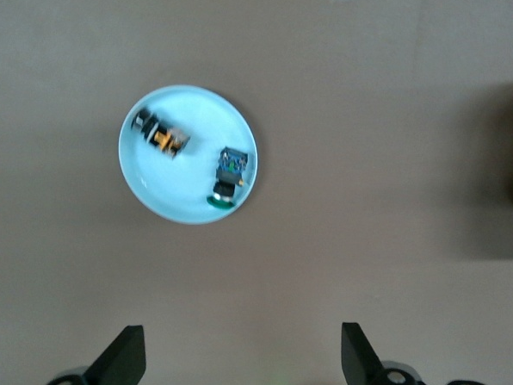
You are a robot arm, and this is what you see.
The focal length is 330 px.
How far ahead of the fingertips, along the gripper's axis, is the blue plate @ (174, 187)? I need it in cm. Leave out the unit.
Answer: 31.5
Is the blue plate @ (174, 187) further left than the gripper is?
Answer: yes
